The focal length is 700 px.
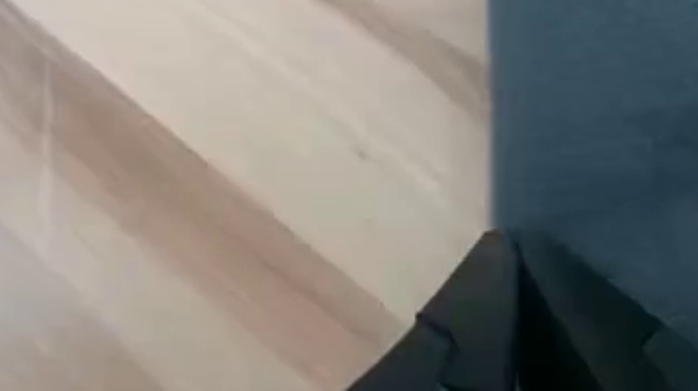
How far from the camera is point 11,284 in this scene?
0.659 feet

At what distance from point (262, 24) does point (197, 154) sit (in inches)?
1.31

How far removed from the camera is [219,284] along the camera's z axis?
0.163 metres

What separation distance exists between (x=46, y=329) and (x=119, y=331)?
26 mm

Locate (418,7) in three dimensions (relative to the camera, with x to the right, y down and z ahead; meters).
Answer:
(0.014, -0.037, 0.136)

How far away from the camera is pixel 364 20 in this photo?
0.142m

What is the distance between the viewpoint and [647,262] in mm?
108

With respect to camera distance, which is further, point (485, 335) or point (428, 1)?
point (428, 1)

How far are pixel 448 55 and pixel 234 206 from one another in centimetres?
6.0

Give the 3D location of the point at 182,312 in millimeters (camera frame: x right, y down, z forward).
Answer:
(-37, 26, 169)

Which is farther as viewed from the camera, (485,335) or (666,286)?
(666,286)

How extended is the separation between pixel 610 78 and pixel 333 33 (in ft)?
0.196

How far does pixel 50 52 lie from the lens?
0.194 meters

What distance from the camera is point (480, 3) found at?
0.421 feet

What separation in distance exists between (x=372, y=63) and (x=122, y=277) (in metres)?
0.083

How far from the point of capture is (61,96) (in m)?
0.192

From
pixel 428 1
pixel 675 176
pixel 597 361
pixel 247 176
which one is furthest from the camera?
pixel 247 176

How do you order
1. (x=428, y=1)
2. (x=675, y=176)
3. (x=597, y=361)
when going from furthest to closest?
(x=428, y=1) → (x=675, y=176) → (x=597, y=361)

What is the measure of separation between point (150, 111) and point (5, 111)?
54mm

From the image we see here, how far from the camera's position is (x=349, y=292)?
0.144m

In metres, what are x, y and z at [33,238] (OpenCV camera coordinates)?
(-0.080, 0.010, 0.196)

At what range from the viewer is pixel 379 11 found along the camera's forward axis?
0.140 m
